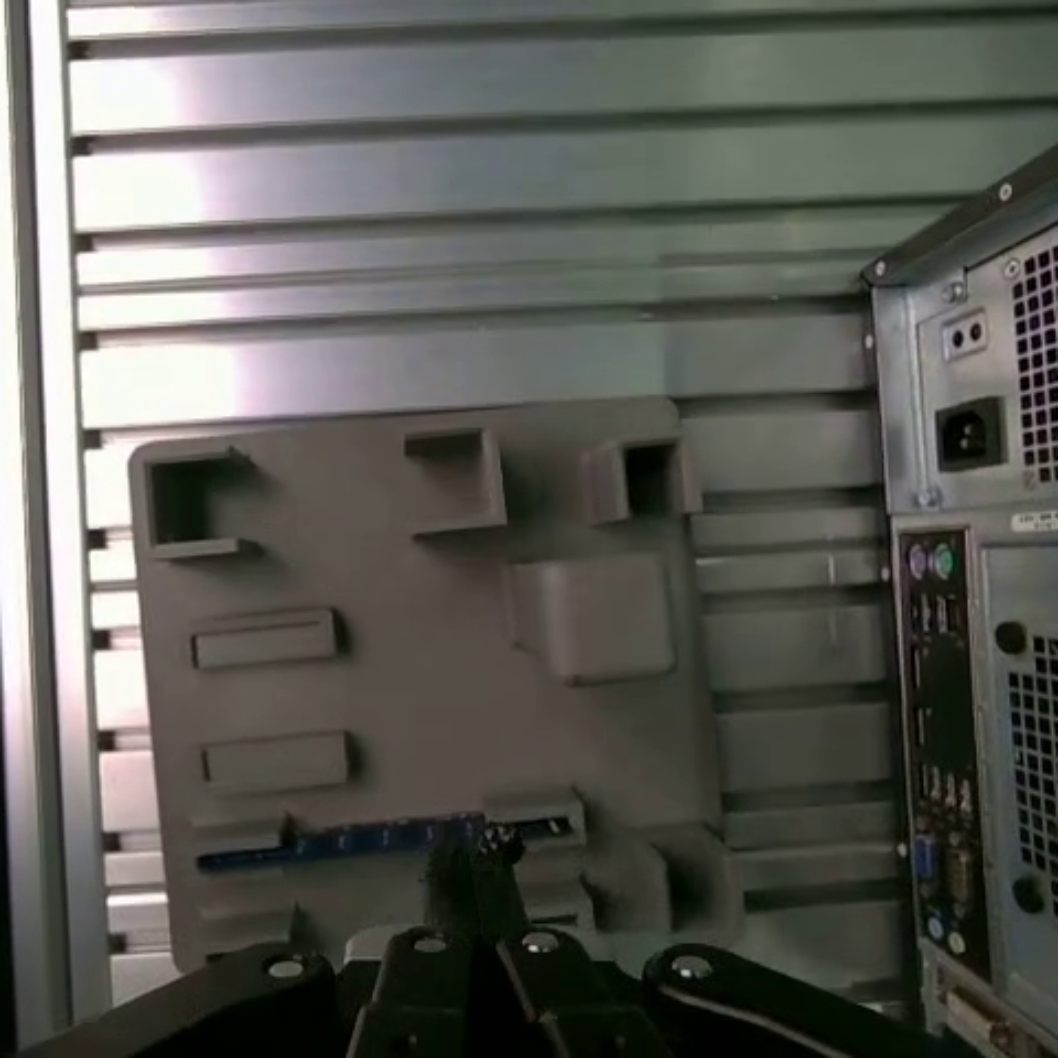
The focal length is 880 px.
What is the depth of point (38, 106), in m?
0.35
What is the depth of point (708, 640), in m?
0.35
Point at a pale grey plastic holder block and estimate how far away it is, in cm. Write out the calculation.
Position in the image: (433, 622)
Edge pixels: (151, 710), (702, 663)
Size in pixels = √((702 − 151)² + (710 − 663)²) = 553 px
True size ≈ 21.6 cm
Distance from the camera = focal length × true size ÷ size in pixels = 880 × 21.6 ÷ 553 = 34.4 cm
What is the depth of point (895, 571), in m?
0.34
